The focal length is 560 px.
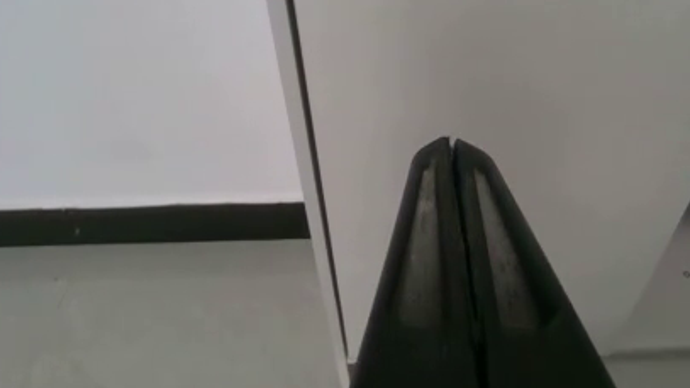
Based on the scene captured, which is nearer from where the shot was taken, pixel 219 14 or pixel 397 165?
pixel 397 165

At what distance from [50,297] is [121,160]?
0.203 metres

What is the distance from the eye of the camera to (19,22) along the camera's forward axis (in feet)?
1.862

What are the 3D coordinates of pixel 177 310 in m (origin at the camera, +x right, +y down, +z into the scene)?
(-0.202, 0.142, 0.706)

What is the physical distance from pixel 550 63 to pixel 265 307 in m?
0.520

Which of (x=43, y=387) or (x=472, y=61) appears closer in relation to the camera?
(x=472, y=61)

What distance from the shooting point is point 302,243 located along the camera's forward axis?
0.751m

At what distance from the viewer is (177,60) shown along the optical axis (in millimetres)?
585

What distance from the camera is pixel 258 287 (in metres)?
0.717

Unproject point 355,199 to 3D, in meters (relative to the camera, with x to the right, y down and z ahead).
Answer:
(0.006, 0.003, 0.327)

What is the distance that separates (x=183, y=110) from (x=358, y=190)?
0.371 metres

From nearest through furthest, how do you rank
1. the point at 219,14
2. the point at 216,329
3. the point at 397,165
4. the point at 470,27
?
the point at 470,27
the point at 397,165
the point at 219,14
the point at 216,329

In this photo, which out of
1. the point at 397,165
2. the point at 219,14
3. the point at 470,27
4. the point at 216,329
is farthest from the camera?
the point at 216,329

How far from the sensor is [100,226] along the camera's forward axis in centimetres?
75.7

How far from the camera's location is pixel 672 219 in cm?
33.5

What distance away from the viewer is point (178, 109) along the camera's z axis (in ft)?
2.065

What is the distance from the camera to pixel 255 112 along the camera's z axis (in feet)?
2.057

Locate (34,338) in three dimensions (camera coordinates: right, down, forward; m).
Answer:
(-0.364, 0.170, 0.703)

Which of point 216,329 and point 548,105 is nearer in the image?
point 548,105

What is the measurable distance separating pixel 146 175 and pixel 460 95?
52.5 cm

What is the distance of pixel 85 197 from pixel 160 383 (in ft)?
0.833

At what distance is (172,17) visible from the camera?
1.807 ft

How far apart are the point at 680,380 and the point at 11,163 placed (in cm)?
80.6
